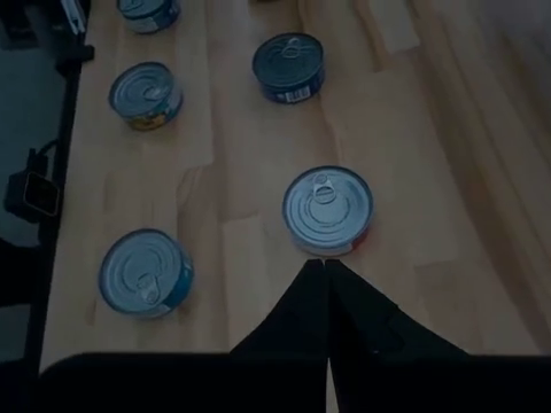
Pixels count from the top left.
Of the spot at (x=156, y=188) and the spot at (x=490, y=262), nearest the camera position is the spot at (x=490, y=262).
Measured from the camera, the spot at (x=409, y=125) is 41 cm away.
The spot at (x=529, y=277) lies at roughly 32 cm from the camera.
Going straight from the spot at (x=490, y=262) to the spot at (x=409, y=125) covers 17 cm.
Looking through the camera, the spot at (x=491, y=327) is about 31 cm away.
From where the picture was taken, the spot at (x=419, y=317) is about 33 cm away.
